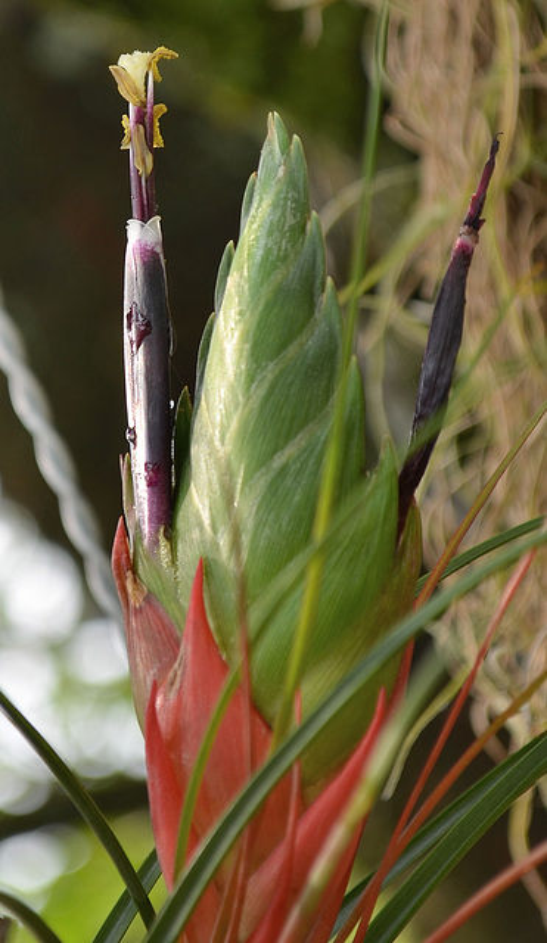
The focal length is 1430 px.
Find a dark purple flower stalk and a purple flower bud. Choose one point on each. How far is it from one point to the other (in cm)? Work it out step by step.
Dark purple flower stalk: pixel (146, 304), depth ≈ 15.2 cm
Purple flower bud: pixel (443, 345), depth ≈ 14.5 cm
Gap in the image plane ≈ 3.1 cm
Depth gap = 15.2 − 14.5 = 0.7 cm
Distance = √(gap in the image plane² + depth gap²) = √(3.1² + 0.7²) = 3.2 cm
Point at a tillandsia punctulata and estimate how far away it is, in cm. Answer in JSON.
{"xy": [260, 541], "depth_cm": 14.3}
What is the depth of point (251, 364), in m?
0.15
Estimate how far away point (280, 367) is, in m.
0.14
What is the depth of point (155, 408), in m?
0.15
